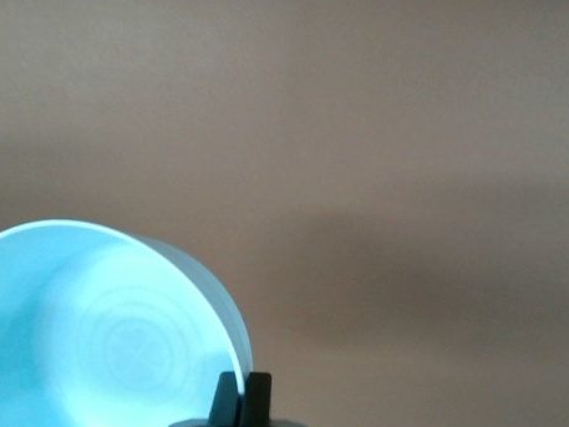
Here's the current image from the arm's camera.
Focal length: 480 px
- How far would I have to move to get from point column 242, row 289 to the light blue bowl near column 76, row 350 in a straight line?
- 27.2 cm
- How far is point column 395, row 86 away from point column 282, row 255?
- 18.0 cm
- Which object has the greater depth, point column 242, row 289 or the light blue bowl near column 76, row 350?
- point column 242, row 289
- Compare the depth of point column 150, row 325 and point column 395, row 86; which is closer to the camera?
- point column 150, row 325
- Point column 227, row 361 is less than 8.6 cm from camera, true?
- no
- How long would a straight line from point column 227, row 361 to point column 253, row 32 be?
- 31.2 cm
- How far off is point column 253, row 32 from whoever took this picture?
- 41.4 cm
